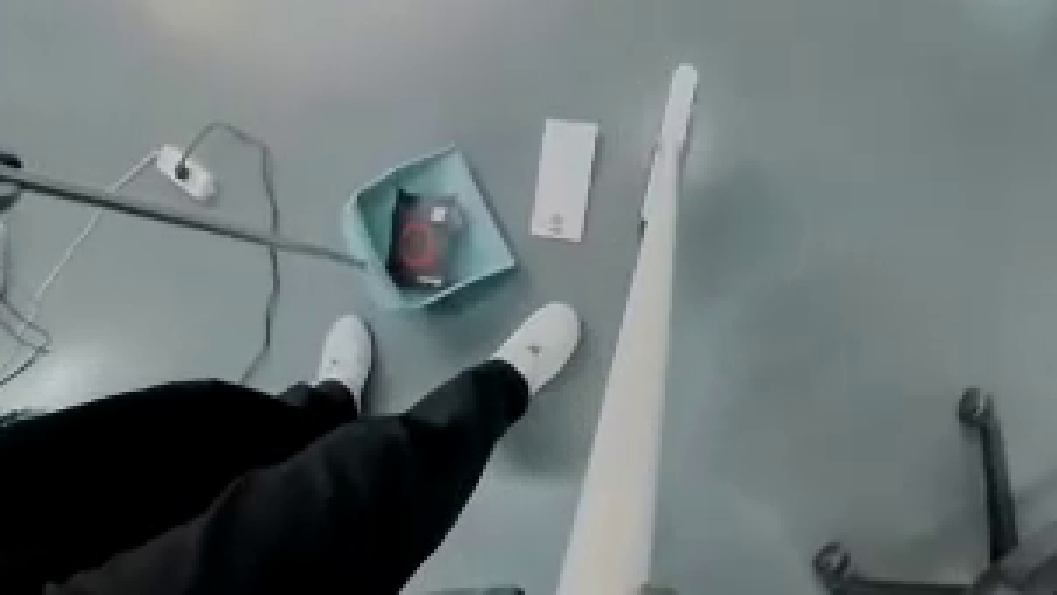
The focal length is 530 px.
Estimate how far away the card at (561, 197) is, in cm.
95.9
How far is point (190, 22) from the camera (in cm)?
101.1
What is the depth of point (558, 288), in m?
0.948
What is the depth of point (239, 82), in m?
1.003
